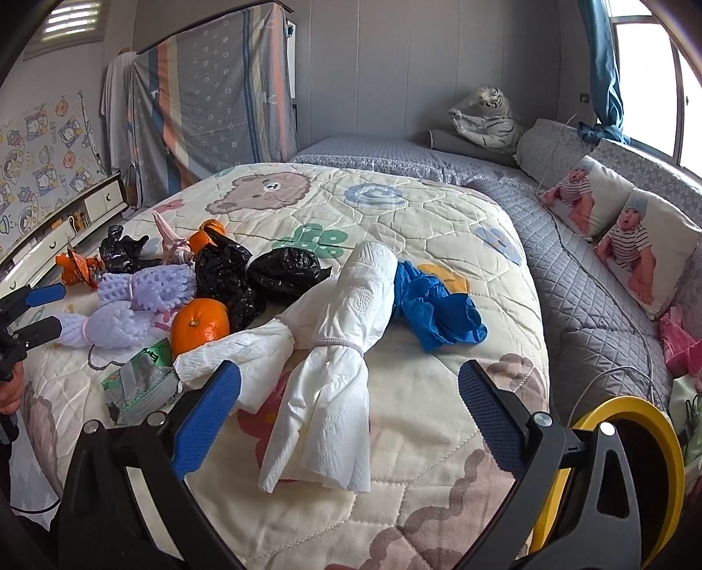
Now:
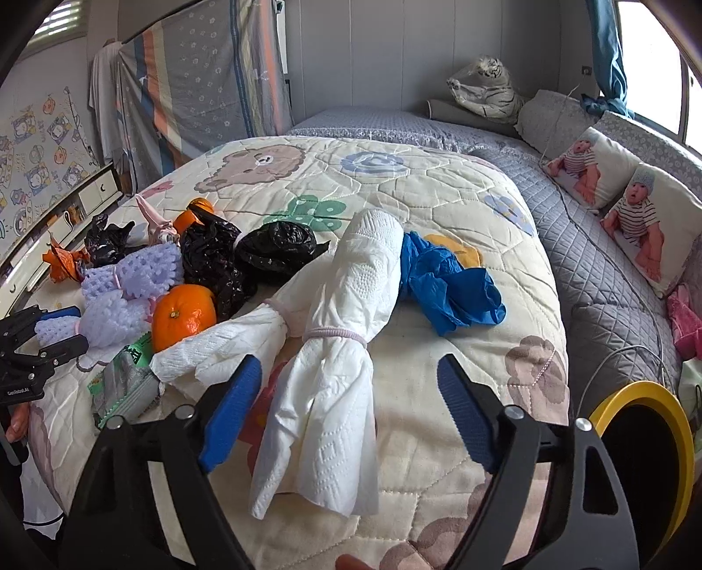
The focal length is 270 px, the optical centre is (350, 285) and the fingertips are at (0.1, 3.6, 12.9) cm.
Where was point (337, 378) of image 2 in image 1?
[339, 376]
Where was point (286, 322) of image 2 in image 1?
[294, 335]
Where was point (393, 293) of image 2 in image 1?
[386, 313]
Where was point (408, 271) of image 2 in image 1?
[401, 295]
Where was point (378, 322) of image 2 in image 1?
[373, 337]
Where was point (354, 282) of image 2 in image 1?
[354, 302]
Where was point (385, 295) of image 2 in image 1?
[380, 315]
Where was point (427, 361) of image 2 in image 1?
[415, 372]
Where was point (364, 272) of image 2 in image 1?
[363, 294]
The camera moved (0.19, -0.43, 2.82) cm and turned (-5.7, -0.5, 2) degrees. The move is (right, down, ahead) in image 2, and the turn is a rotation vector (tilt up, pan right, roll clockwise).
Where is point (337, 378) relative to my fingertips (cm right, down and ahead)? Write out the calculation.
Match in image 1: (339, 376)
Lens distortion: small
With the camera's turn undone = (339, 376) rotated by (5.7, 0.5, -2) degrees = (344, 347)
Parallax in y = 347 - 378 = -31 px
Pixels from centre = 347 - 285 = 62 px
Depth = (focal length × move down - pixels from centre × move ahead) / parallax = (270 × (-0.43) - 62 × 2.82) / (-31) = (-116.1 - 174.84) / (-31) = -290.94 / (-31) = 9.4 cm
Right of the camera ≈ -0.5 cm
Down from the camera ≈ 3.4 cm
From the fingertips = (right, down, depth) - fingertips = (-0.5, 3.4, 9.4) - (0.1, 3.6, 12.9) = (-0.6, -0.2, -3.5) cm
Between the fingers? maybe
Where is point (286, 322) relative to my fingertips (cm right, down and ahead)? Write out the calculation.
Match in image 1: (294, 335)
Lens distortion: too large to triangulate
Depth by eye ≈ 15.7 cm
Right of the camera = (x - centre x) × depth / focal length = (286 - 350) × 15.7 / 270 = -3.7 cm
Down from the camera = (y - centre y) × depth / focal length = (322 - 285) × 15.7 / 270 = 2.2 cm
From the fingertips = (right, down, depth) - fingertips = (-3.7, 2.2, 15.7) - (0.1, 3.6, 12.9) = (-3.8, -1.4, 2.8) cm
Between the fingers? no
